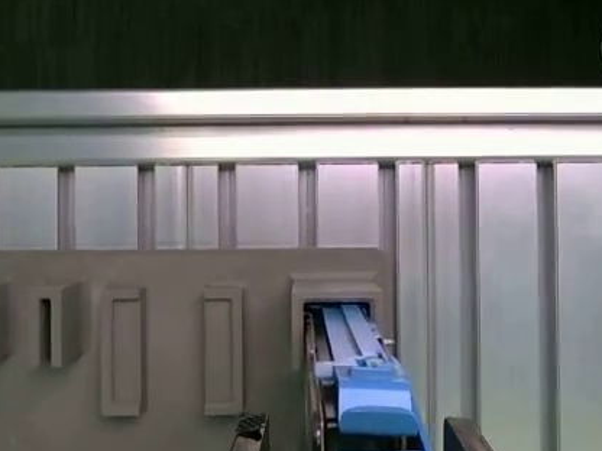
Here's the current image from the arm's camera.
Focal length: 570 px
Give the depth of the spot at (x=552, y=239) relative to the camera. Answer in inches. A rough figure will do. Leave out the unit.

11

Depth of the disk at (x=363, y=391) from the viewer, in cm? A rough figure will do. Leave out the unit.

13

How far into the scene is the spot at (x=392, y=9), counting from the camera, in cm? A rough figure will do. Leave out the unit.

106

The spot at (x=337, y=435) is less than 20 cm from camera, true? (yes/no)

Yes.

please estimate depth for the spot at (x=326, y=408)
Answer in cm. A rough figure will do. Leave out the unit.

14

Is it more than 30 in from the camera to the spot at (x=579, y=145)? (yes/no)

No.

